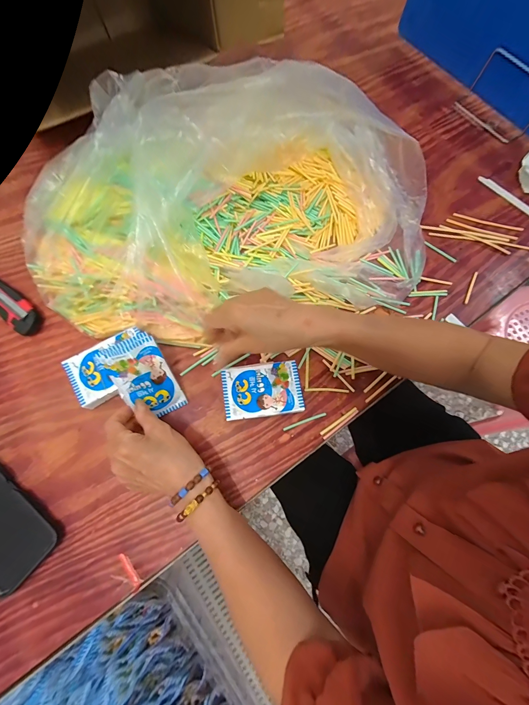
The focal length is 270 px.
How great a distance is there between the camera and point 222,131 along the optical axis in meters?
0.382

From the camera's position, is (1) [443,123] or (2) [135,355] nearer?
(2) [135,355]

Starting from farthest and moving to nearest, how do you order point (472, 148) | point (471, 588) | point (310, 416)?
point (472, 148)
point (310, 416)
point (471, 588)

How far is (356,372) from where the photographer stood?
15.67 inches

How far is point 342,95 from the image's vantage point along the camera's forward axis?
39.6 centimetres

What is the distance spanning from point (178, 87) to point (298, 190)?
214 millimetres

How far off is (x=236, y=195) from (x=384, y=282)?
0.281 metres

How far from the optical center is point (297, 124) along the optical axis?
1.376ft

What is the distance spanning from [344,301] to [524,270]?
33.6 centimetres

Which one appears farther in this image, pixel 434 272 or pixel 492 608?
pixel 434 272

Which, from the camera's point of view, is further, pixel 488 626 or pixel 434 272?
pixel 434 272

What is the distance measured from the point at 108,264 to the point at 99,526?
0.335m

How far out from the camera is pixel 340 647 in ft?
0.812

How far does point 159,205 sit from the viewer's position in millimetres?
330

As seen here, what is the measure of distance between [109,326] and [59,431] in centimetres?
15.1

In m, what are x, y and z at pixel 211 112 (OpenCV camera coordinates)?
(-0.069, -0.311, 0.357)

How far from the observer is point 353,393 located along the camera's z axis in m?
0.391

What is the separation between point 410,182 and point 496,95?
37.7 cm

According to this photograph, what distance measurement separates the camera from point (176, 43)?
1.805ft

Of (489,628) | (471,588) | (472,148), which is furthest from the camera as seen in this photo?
(472,148)

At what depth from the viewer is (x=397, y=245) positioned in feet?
1.556

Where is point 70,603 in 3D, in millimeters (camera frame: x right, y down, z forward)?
(-220, 284, 311)

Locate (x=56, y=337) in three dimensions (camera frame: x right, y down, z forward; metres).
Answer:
(-0.299, -0.022, 0.395)
